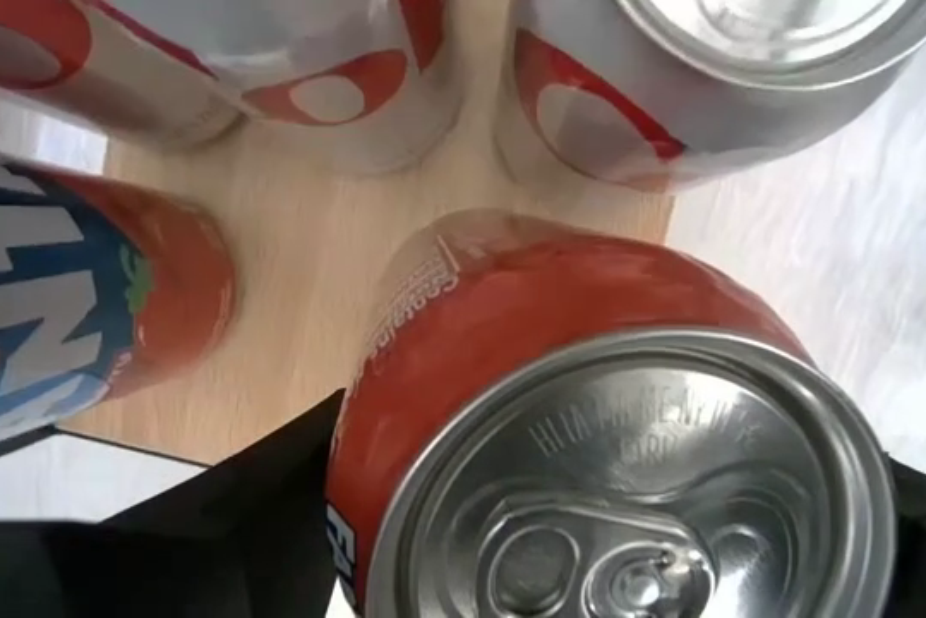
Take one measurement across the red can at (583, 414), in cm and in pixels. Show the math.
True span ≈ 6.5 cm
Edges: (340, 414), (859, 414)
Span in the image = 859 - 340 = 519 px
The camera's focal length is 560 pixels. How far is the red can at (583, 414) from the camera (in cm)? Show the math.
Depth = focal length * true span / span in the image = 560 * 6.5 / 519 = 7.0 cm
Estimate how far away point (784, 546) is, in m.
0.067
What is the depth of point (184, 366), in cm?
17.2
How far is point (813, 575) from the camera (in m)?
0.068
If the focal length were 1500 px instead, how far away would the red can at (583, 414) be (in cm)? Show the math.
Depth = focal length * true span / span in the image = 1500 * 6.5 / 519 = 18.8 cm
